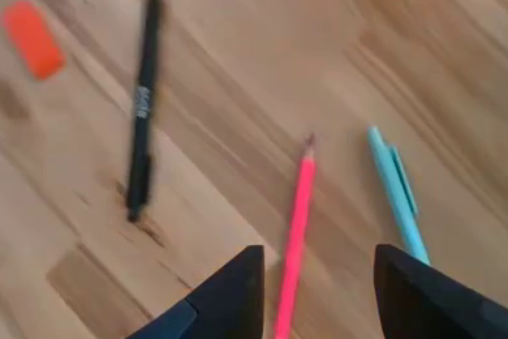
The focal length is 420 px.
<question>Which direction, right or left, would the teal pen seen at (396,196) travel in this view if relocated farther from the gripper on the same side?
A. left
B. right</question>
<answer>B. right</answer>
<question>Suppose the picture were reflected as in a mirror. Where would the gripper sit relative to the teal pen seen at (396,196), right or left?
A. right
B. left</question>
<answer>A. right</answer>
